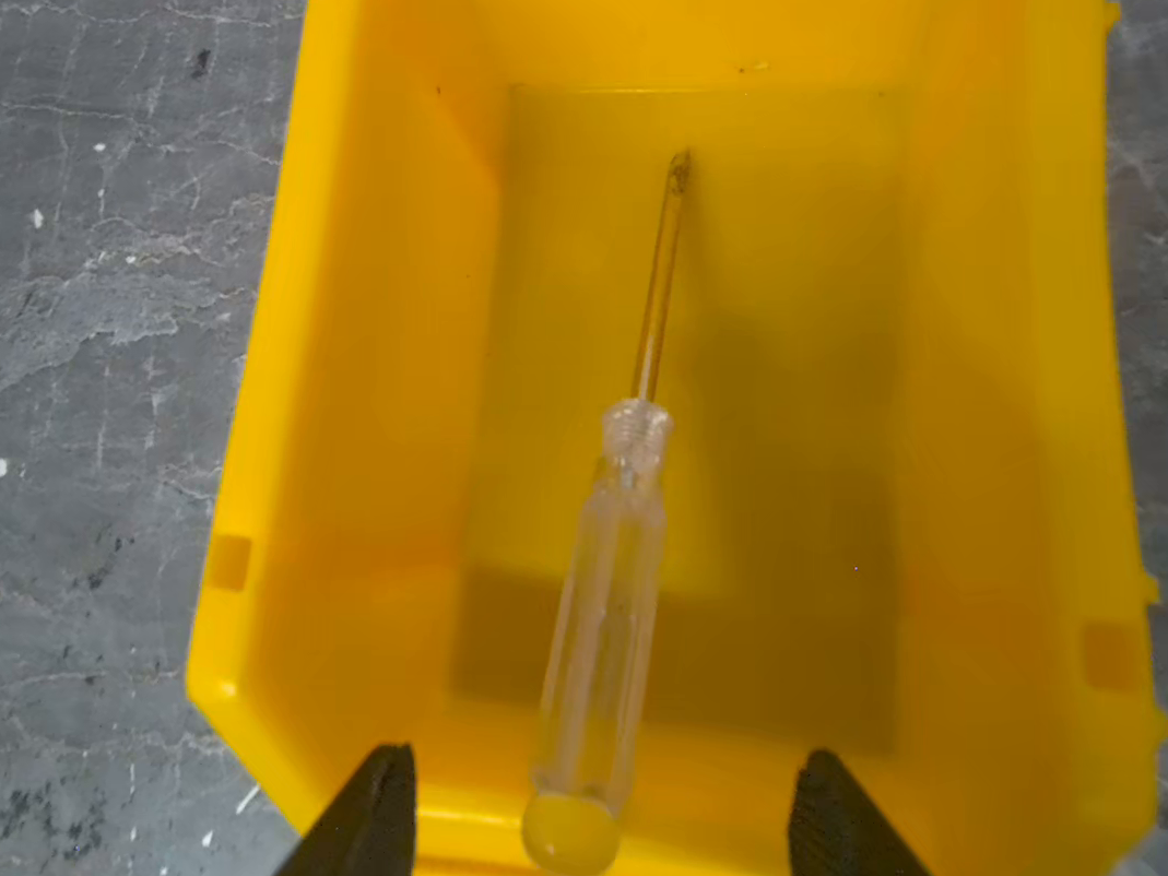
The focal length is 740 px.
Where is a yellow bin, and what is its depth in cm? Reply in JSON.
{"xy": [375, 387], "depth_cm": 13.2}
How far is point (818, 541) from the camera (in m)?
0.16
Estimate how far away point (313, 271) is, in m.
0.11
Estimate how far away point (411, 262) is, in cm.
14.3
